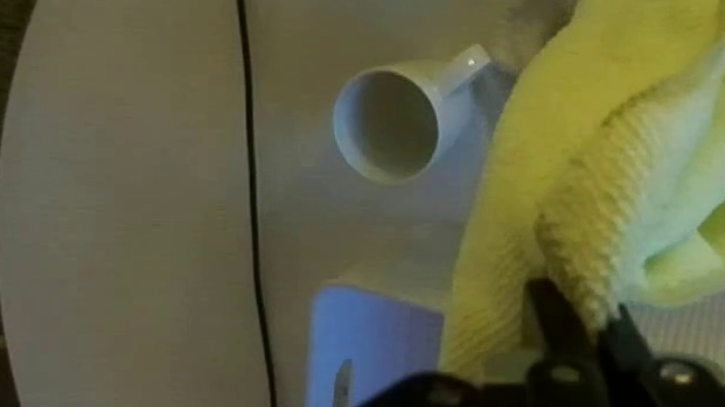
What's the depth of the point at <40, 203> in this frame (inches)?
36.2 in

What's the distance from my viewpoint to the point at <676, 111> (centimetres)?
16.0 cm

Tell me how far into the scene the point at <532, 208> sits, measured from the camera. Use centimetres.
16.4 cm

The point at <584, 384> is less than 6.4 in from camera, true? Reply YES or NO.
YES

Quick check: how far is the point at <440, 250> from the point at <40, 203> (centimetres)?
48.5 cm

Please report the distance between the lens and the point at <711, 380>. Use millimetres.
123 mm

